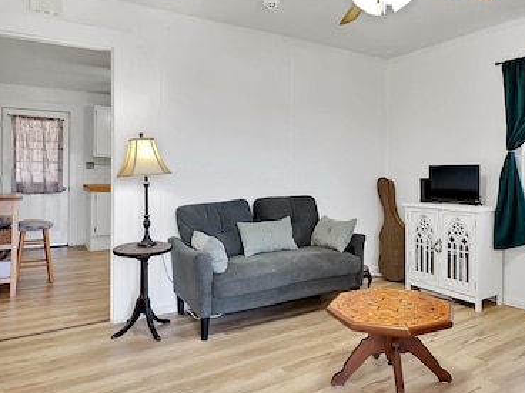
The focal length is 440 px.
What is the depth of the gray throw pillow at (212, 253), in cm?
311.7
